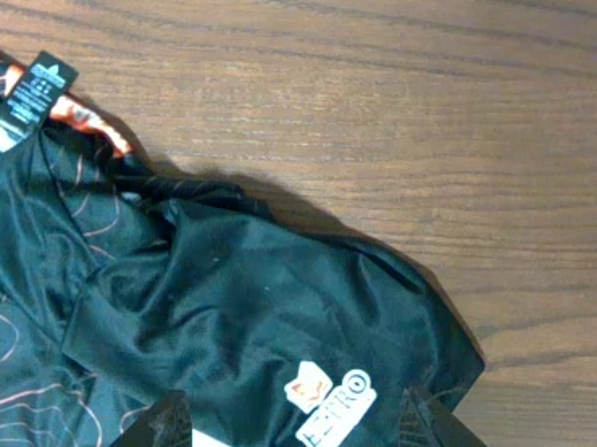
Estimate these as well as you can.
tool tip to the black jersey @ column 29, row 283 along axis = 23 centimetres
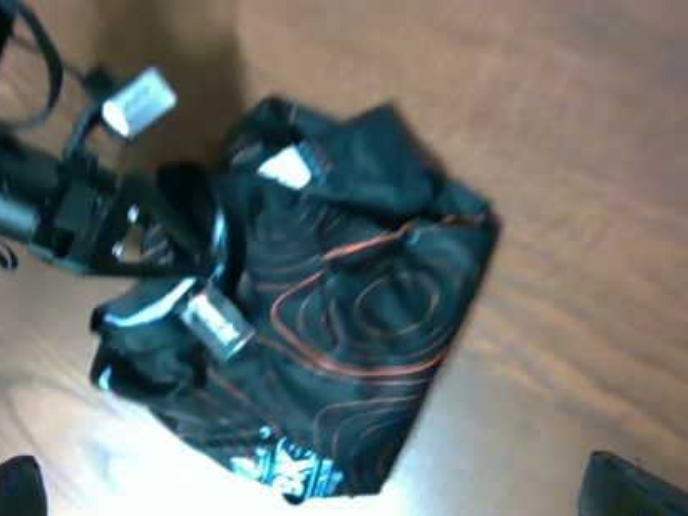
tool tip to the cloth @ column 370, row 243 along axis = 25 centimetres
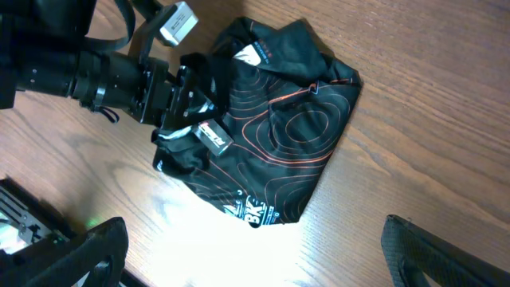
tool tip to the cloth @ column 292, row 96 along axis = 24 centimetres
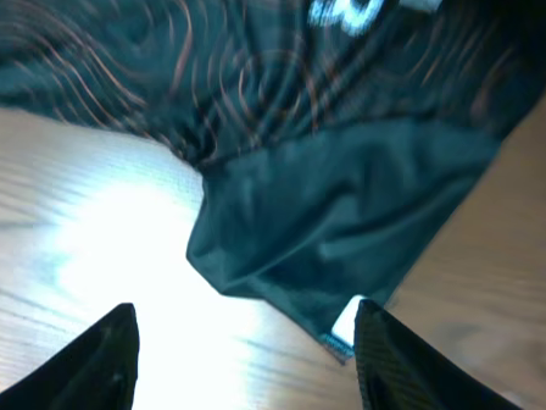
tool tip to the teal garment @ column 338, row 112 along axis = 21 centimetres
